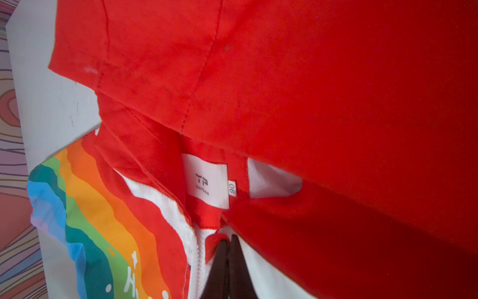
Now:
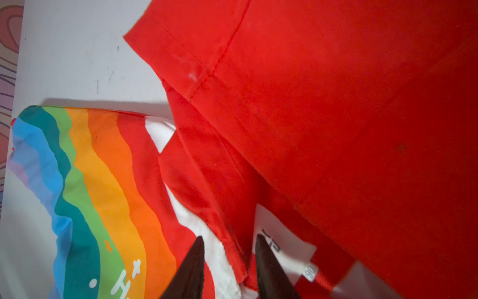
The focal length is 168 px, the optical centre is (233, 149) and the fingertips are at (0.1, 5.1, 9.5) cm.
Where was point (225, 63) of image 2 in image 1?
[111, 51]
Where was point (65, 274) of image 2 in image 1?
[85, 289]
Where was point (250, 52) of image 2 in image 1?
[123, 33]
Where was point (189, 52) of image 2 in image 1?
[88, 55]
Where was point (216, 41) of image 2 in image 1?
[100, 38]
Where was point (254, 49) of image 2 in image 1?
[125, 30]
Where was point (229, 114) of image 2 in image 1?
[124, 86]
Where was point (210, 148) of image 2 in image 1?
[121, 118]
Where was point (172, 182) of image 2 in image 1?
[114, 162]
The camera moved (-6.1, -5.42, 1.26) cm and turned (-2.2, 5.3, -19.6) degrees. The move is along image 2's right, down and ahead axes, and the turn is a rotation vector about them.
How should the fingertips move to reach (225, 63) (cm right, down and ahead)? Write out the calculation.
Match in image 1: (111, 51)
Lens distortion: small
With the camera's turn undone = (111, 51) rotated by (2.2, -5.3, 19.6) degrees = (128, -7)
Shift in x = 128 - 225 = -97 px
Pixels from centre = 128 - 233 = -105 px
Depth = (focal length × move right - pixels from centre × move ahead) / shift = (168 × (-6.1) - (-105) × 1.26) / (-97) = (-1024.8 - (-132.3)) / (-97) = -892.5 / (-97) = 9.2 cm
Right of the camera ≈ -0.5 cm
Down from the camera ≈ -4.4 cm
From the fingertips = (right, down, depth) - fingertips = (-0.5, -4.4, 9.2) - (0.1, 5.1, 9.5) = (-0.6, -9.5, -0.3) cm
Between the fingers? no
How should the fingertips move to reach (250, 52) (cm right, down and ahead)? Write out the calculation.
Match in image 1: (123, 33)
Lens distortion: small
With the camera's turn undone = (123, 33) rotated by (2.2, -5.3, 19.6) degrees = (148, -20)
Shift in x = 148 - 250 = -102 px
Pixels from centre = 148 - 233 = -85 px
Depth = (focal length × move right - pixels from centre × move ahead) / shift = (168 × (-6.1) - (-85) × 1.26) / (-102) = (-1024.8 - (-107.1)) / (-102) = -917.7 / (-102) = 9.0 cm
Right of the camera ≈ 0.9 cm
Down from the camera ≈ -4.9 cm
From the fingertips = (right, down, depth) - fingertips = (0.9, -4.9, 9.0) - (0.1, 5.1, 9.5) = (0.8, -10.0, -0.5) cm
Between the fingers? no
